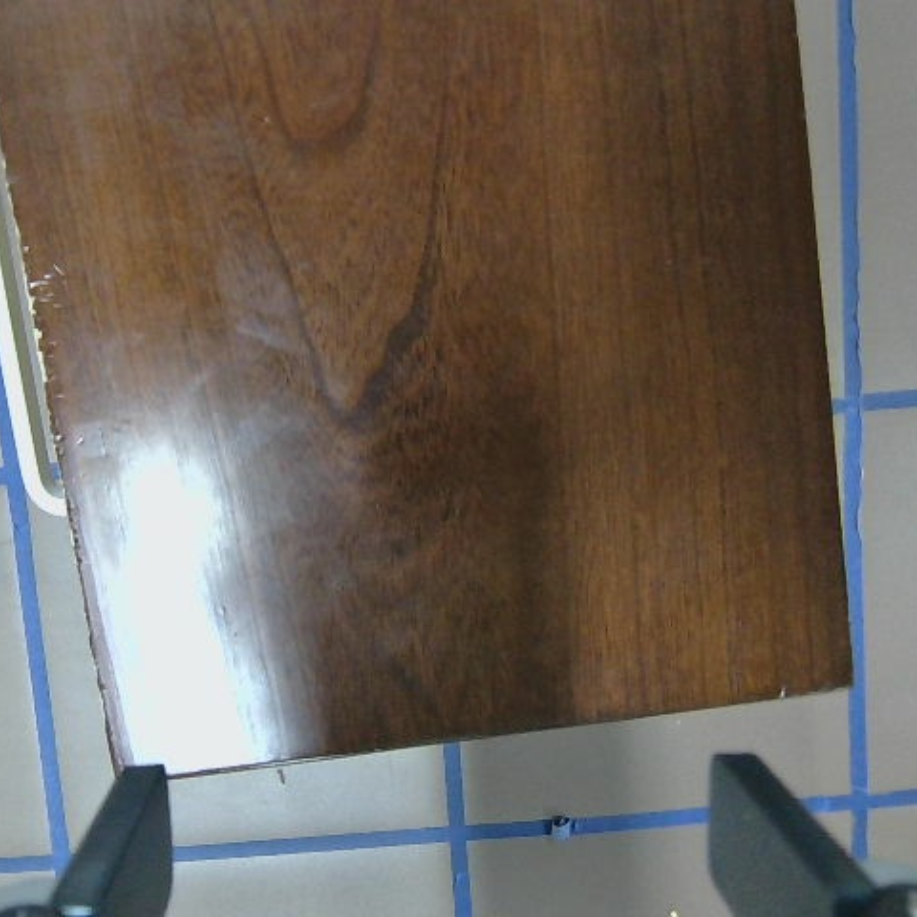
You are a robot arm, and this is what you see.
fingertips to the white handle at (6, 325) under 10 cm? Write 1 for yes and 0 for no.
0
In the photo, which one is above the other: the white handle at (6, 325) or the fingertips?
the white handle at (6, 325)
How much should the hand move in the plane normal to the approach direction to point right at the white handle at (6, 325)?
15.7 cm to the left, then 8.9 cm up
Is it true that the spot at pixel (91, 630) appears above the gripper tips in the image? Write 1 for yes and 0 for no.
1
